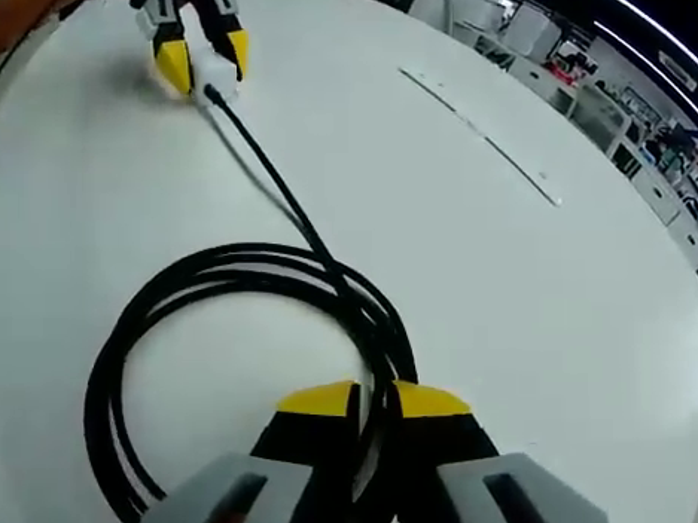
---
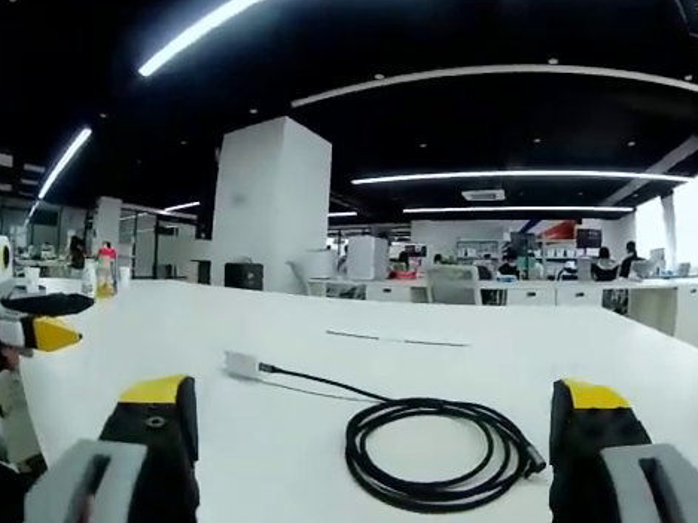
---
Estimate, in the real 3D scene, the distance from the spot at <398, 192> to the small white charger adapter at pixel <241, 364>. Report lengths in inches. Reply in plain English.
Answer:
The direct distance between the spot at <398, 192> and the small white charger adapter at pixel <241, 364> works out to 210.2 inches.
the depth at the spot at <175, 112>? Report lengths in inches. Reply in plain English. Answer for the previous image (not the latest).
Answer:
From the lens, the spot at <175, 112> is about 8.2 inches away.
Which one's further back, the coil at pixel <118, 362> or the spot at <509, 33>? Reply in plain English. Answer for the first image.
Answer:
Out of the coil at pixel <118, 362> and the spot at <509, 33>, the one further from the camera is the spot at <509, 33>.
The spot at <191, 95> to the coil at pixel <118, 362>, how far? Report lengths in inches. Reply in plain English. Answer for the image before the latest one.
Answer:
The straight-line distance between the spot at <191, 95> and the coil at pixel <118, 362> is 8.9 inches.
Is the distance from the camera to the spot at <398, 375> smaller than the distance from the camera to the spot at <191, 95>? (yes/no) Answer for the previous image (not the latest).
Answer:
yes
